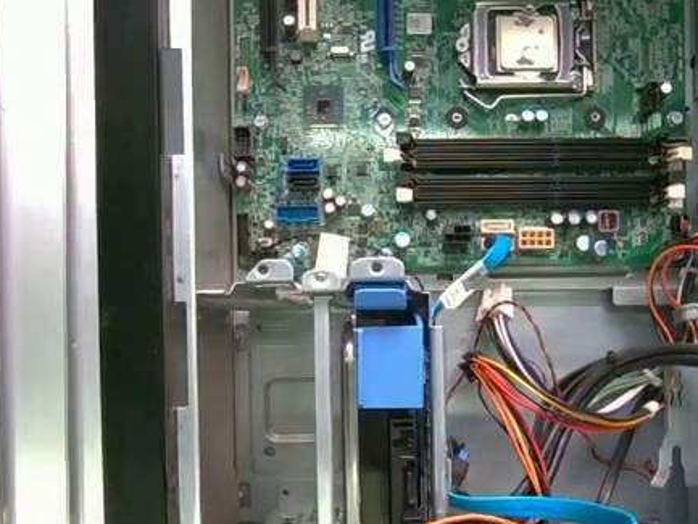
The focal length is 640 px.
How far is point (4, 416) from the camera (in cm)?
36.3
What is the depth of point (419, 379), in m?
0.207
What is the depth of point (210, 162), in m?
0.313
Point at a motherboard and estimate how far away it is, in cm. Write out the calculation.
Position in the image: (440, 99)
Opposite edges: (236, 108), (684, 108)
Apparent size = 684 - 236 = 448 px
True size ~ 24.6 cm
Depth = focal length * true size / apparent size = 640 * 24.6 / 448 = 35.1 cm
